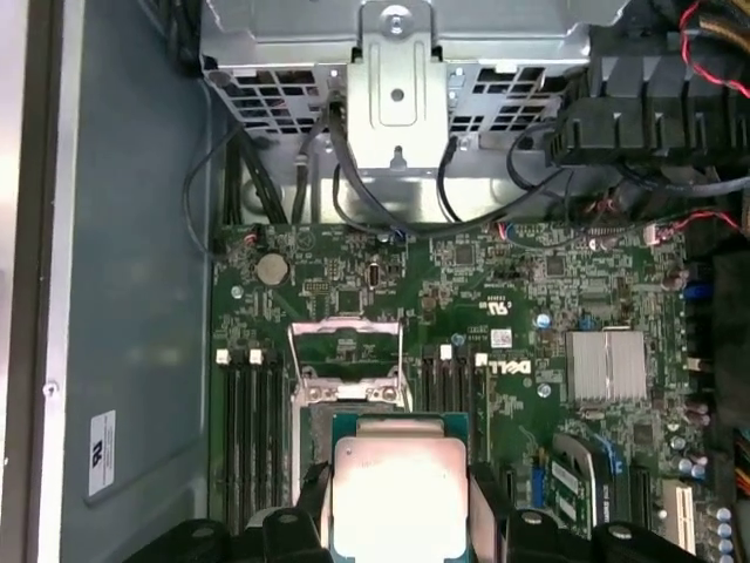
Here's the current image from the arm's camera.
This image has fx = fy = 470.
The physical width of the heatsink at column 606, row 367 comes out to 46mm.
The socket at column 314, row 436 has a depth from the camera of 290mm.
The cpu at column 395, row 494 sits 146mm from the camera.
